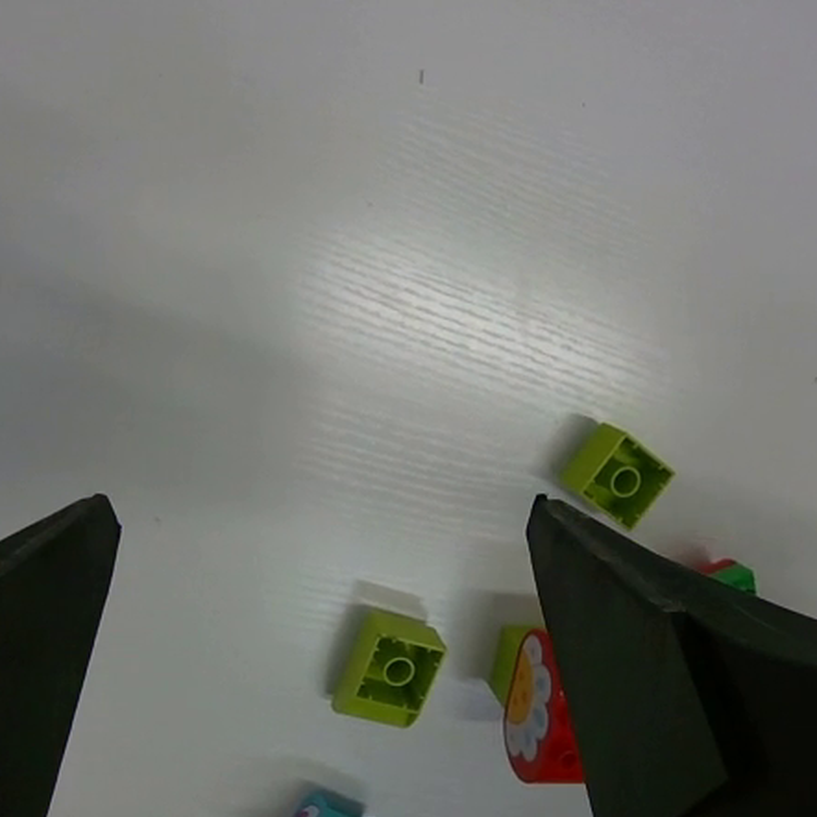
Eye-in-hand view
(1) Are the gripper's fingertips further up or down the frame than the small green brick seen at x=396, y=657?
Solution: up
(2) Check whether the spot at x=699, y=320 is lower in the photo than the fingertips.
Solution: no
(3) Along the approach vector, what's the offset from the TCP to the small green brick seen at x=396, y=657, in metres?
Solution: 0.034 metres
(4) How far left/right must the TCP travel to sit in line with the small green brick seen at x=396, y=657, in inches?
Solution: 1.0 inches to the right
